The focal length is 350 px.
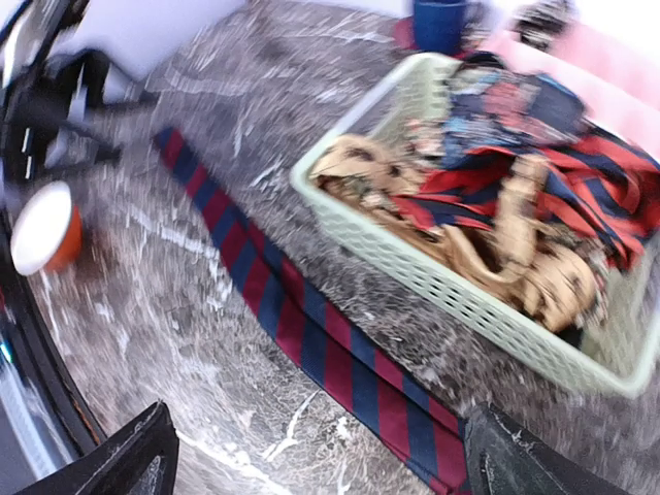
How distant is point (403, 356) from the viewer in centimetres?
26.7

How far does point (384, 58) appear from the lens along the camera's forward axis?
45.0 cm

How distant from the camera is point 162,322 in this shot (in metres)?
0.317

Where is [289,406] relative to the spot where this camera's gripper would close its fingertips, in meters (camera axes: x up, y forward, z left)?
(-0.075, 0.169, 0.025)

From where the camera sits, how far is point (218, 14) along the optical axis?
64.1 centimetres

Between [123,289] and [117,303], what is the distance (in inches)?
0.69

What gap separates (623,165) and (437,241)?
0.154 m

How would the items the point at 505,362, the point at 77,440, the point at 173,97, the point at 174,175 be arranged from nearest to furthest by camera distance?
1. the point at 505,362
2. the point at 77,440
3. the point at 174,175
4. the point at 173,97

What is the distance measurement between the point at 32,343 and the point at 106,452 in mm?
419

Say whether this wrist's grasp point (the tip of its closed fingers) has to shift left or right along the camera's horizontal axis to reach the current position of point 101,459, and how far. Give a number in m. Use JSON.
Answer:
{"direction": "left", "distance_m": 0.050}

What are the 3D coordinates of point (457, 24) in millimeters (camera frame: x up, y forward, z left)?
(292, 373, -179)

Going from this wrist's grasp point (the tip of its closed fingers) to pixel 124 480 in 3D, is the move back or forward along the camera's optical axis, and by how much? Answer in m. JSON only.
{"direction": "back", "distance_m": 0.031}

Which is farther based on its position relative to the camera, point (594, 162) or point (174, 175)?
point (174, 175)

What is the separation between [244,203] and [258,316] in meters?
0.127

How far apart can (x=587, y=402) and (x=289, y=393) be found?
9.88 inches

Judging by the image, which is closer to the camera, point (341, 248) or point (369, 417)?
point (369, 417)

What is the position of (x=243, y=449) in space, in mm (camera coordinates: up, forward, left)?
(-163, 251, 62)

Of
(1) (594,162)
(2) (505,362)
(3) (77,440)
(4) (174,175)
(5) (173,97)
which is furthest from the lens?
(5) (173,97)

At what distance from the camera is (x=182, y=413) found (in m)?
0.272

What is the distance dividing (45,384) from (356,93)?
52.2 centimetres

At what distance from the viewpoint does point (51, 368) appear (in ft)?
1.022

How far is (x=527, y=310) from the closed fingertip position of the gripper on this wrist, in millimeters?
173

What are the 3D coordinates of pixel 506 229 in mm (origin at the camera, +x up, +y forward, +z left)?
(10, 167, -97)

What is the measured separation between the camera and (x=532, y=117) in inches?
9.37

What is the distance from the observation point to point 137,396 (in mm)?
284

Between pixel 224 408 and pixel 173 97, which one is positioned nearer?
pixel 224 408

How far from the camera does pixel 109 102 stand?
0.833ft
